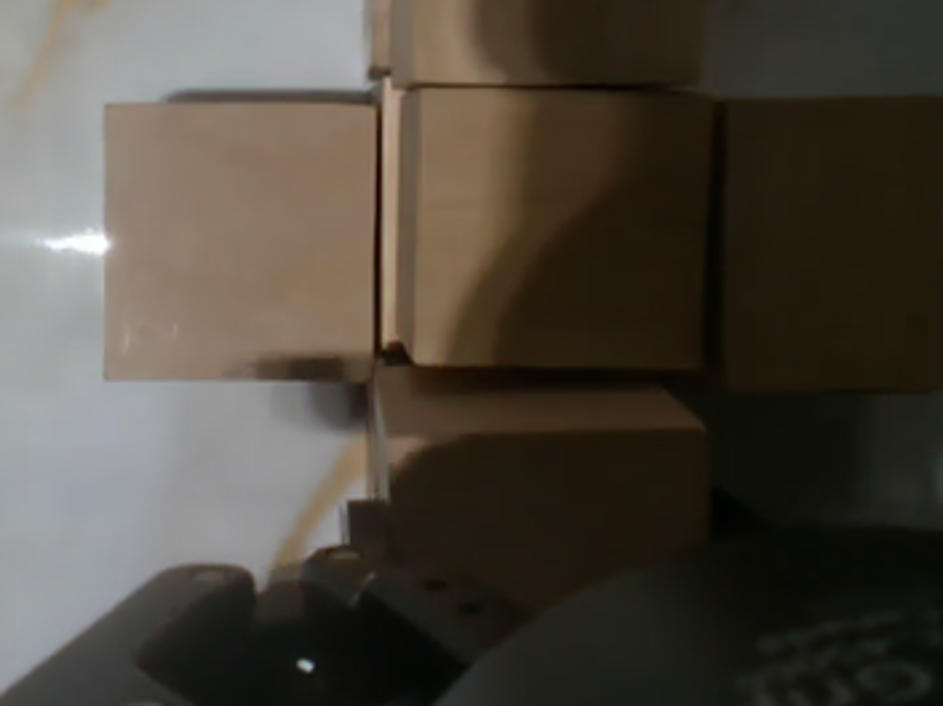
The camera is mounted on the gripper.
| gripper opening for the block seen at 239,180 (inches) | 2.2 |
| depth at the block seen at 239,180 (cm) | 25.0 |
